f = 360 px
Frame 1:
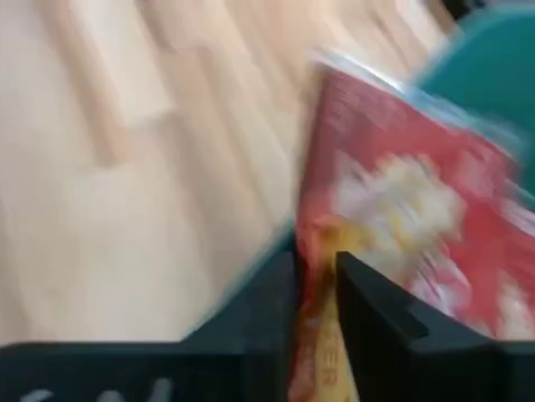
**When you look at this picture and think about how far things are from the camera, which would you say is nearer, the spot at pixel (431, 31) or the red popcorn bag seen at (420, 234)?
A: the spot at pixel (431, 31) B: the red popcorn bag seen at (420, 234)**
B: the red popcorn bag seen at (420, 234)

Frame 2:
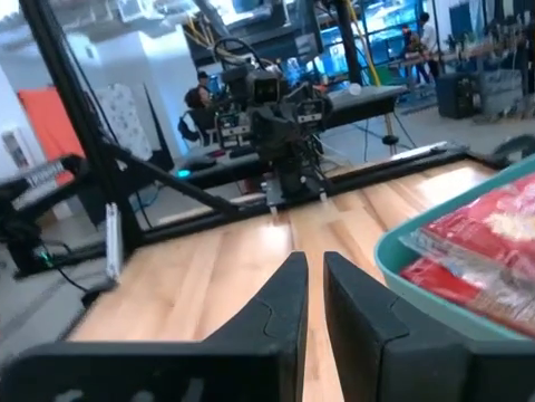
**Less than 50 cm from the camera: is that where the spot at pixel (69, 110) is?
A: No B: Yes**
A: No

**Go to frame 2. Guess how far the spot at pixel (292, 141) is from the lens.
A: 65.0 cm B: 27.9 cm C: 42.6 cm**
A: 65.0 cm

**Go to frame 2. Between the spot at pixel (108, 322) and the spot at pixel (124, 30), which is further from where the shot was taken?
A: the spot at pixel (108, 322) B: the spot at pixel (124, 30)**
B: the spot at pixel (124, 30)

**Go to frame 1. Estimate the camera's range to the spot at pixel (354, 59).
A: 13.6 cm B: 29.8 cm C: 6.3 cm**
B: 29.8 cm

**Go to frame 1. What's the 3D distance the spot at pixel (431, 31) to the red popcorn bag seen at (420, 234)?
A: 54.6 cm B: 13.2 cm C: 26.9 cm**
C: 26.9 cm

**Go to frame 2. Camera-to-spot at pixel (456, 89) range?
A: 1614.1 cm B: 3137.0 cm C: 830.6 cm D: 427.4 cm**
D: 427.4 cm

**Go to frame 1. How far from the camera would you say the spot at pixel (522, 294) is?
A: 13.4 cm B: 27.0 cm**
A: 13.4 cm

